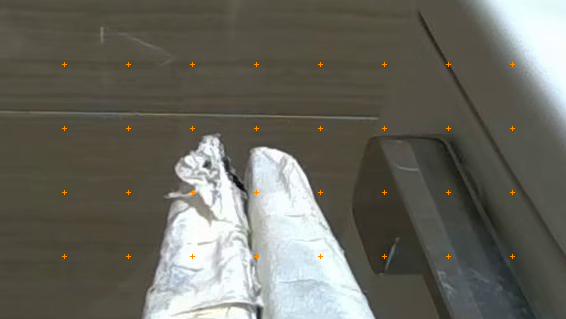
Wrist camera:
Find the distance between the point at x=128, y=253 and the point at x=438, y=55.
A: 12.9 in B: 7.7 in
A
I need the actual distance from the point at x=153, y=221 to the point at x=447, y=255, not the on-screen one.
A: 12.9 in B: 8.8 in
A
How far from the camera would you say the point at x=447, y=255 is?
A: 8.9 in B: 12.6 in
A
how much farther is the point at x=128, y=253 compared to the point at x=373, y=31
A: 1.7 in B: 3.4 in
B
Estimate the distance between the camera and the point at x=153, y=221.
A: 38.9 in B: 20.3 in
B
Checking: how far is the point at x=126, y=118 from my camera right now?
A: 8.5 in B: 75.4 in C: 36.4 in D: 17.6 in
D
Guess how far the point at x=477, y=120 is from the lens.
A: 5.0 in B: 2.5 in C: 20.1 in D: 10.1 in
D
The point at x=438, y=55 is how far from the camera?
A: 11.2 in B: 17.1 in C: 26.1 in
A
